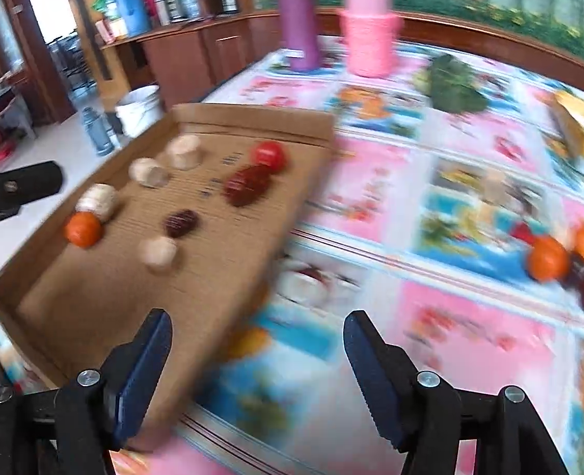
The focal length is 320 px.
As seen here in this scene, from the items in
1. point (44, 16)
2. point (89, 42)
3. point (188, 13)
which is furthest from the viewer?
point (44, 16)

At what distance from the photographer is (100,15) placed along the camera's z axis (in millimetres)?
1330

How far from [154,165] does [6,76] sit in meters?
4.598

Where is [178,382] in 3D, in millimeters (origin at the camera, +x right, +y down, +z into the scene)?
(-51, 68, 131)

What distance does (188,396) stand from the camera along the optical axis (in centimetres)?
14.4

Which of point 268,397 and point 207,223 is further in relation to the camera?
point 207,223

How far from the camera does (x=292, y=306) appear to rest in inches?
7.66

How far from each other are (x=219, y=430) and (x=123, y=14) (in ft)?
6.318

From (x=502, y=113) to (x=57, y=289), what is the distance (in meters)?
0.545

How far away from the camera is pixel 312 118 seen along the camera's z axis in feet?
0.944

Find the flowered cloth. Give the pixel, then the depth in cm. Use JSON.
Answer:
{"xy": [494, 329], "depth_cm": 16.5}

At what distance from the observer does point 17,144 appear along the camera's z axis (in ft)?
8.675

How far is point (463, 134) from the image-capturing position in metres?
0.308

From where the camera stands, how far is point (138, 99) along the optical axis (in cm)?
172.7

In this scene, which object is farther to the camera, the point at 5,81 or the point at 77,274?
the point at 5,81

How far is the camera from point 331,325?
0.601 feet

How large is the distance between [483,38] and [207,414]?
135.0 centimetres

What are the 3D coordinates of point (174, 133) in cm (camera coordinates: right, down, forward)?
(-14.0, -12.6, 35.2)
